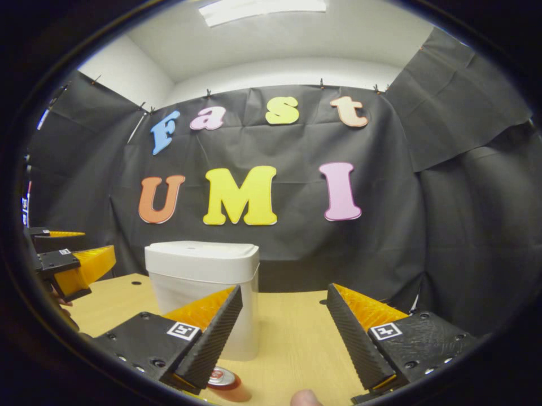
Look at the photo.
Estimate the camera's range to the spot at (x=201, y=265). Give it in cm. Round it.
24 centimetres
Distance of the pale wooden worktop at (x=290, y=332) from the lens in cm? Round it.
37 centimetres
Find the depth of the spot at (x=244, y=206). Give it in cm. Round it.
81 centimetres
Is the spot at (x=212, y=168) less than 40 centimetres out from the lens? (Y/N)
N
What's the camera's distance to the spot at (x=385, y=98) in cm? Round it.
73 centimetres
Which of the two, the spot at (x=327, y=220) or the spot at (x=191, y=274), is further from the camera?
the spot at (x=327, y=220)
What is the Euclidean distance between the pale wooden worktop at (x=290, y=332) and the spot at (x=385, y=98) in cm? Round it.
132 centimetres
